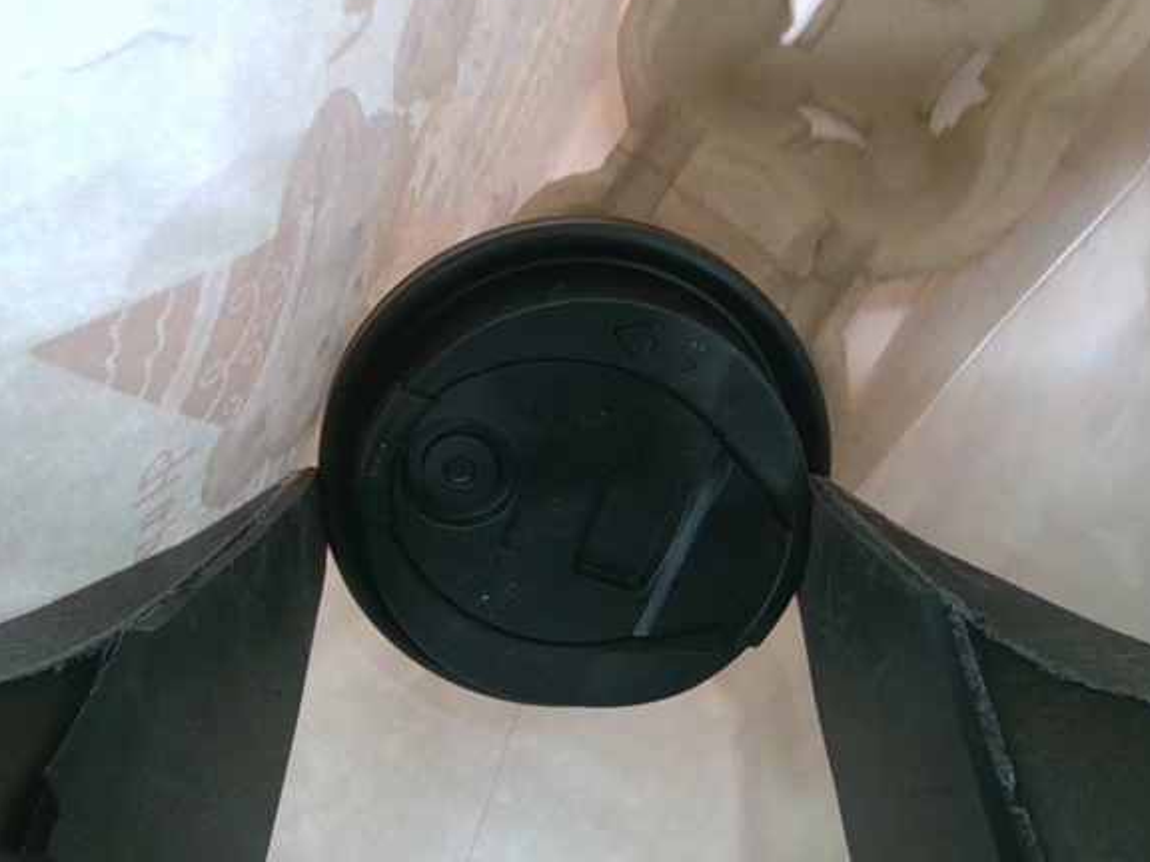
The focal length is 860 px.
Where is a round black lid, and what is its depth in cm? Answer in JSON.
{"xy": [577, 422], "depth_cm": 12.6}
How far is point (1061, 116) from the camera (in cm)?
17.8
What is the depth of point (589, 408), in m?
0.126
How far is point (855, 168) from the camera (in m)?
0.190
